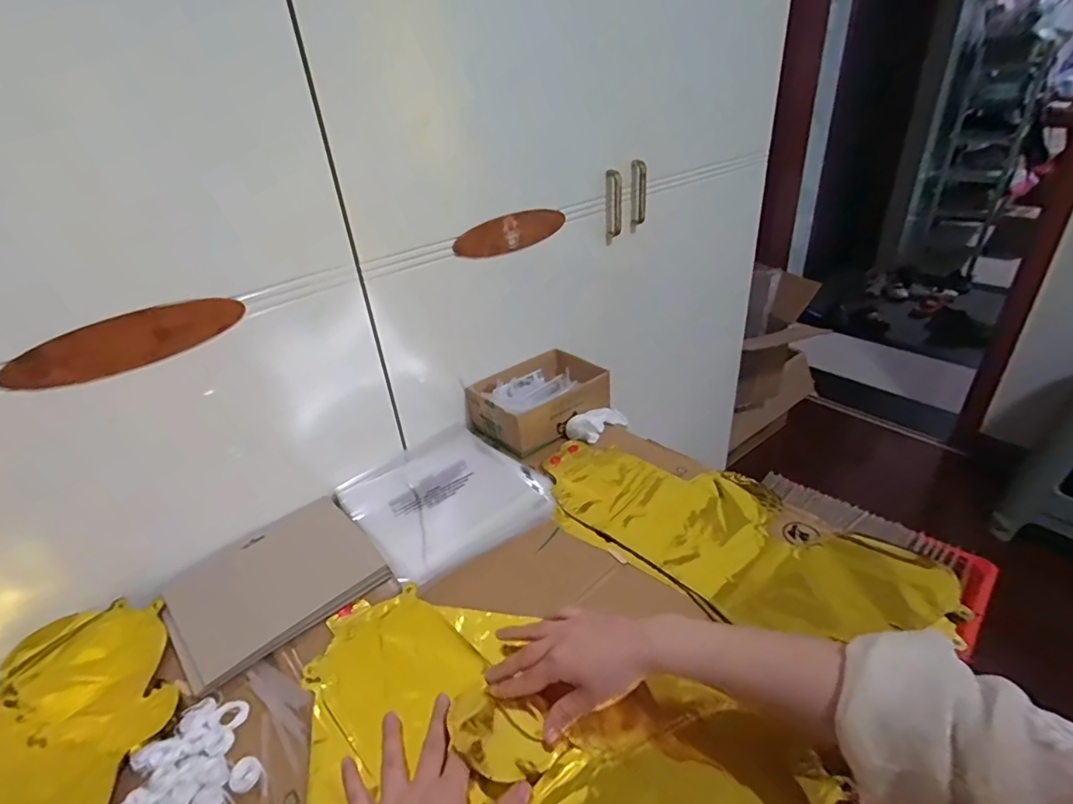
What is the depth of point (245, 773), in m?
0.404
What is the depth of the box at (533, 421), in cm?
80.8
